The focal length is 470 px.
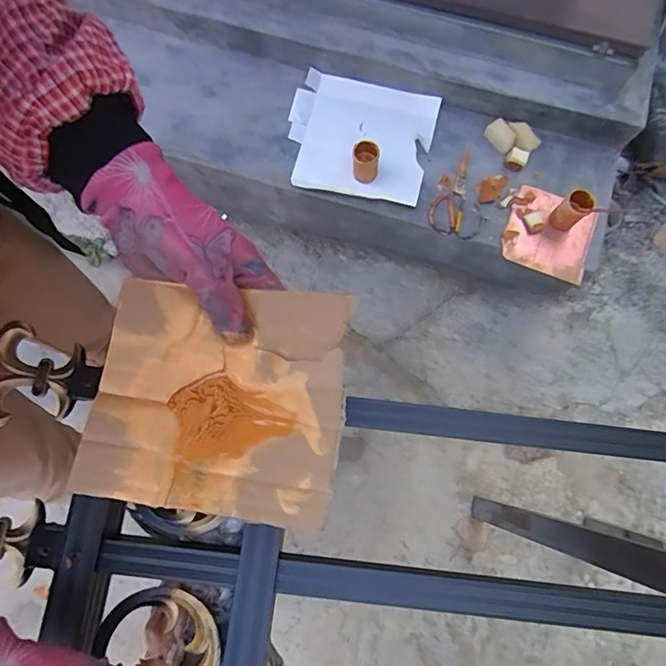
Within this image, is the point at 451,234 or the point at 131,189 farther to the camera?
the point at 451,234

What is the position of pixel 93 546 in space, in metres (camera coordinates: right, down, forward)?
(-0.190, 0.169, 0.371)

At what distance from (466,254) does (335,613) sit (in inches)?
33.56

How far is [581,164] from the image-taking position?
1.029 m

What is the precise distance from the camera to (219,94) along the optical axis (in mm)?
1048

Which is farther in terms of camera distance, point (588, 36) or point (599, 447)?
point (588, 36)

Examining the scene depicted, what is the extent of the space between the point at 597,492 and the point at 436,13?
3.592 ft

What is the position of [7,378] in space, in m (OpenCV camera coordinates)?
(-0.281, 0.039, 0.405)

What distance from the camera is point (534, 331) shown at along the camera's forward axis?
1154 millimetres

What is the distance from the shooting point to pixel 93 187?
26.8 cm

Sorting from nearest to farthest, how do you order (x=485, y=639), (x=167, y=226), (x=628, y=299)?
(x=167, y=226), (x=485, y=639), (x=628, y=299)

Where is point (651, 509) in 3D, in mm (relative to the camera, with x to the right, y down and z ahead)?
(730, 406, 1075)

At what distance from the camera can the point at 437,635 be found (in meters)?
1.028

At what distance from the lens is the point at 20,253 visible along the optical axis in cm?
55.6

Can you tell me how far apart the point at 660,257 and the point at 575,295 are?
0.254 meters

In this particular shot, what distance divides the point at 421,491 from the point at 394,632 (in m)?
0.301

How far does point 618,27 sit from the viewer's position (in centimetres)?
87.9

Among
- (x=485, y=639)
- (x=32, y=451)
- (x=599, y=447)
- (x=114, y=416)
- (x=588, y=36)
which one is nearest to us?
(x=114, y=416)

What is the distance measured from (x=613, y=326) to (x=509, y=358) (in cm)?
26.6

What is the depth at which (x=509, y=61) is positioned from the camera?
3.173 feet

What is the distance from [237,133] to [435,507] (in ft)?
3.153

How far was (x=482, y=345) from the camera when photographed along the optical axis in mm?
1166

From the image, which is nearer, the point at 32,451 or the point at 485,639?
the point at 32,451
